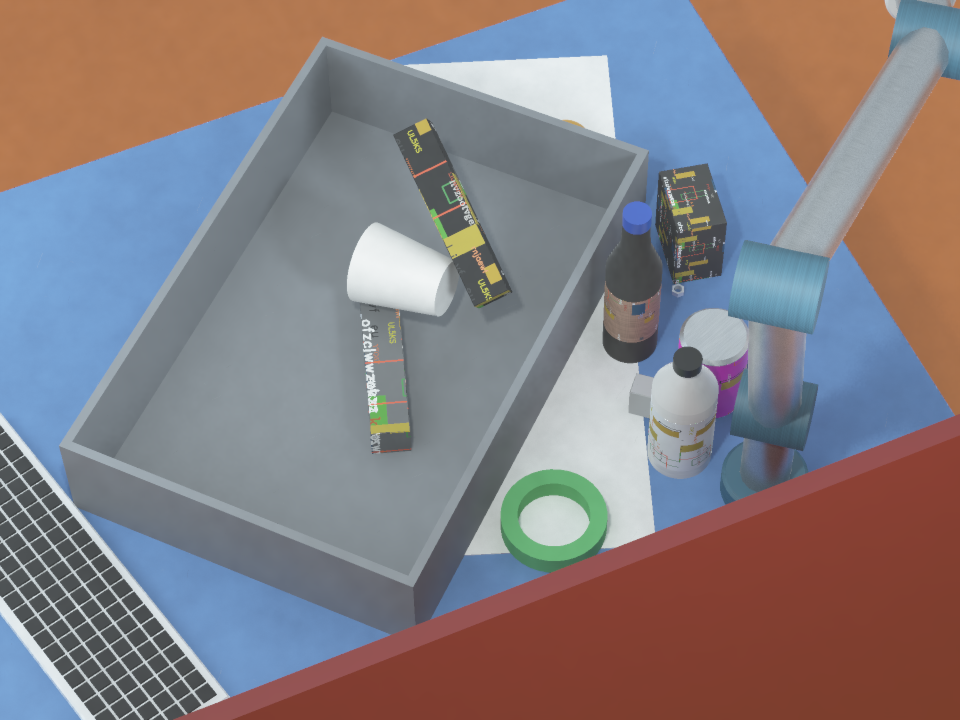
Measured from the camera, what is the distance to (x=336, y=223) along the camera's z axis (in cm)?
307.8

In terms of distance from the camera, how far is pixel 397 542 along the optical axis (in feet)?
9.330

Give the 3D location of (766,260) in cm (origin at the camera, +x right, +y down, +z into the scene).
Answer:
(24.8, -8.6, 235.7)

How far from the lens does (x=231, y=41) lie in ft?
13.341

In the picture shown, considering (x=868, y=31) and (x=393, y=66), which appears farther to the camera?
(x=868, y=31)

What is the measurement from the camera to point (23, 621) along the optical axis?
2.782 m

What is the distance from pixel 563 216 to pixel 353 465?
401 mm

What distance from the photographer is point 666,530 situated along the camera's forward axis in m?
2.373

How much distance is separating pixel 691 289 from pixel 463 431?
0.314m

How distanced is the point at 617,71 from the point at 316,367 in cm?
53.9

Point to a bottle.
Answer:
(682, 416)

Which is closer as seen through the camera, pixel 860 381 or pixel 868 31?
pixel 860 381

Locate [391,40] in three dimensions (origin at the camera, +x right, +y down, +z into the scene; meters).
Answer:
(-0.132, -0.476, 4.064)

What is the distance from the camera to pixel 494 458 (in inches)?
110.67

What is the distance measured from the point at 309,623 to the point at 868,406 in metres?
0.648

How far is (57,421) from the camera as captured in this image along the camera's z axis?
9.635ft

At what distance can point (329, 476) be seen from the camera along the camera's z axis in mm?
2890

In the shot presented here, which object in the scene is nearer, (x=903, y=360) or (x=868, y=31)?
(x=903, y=360)
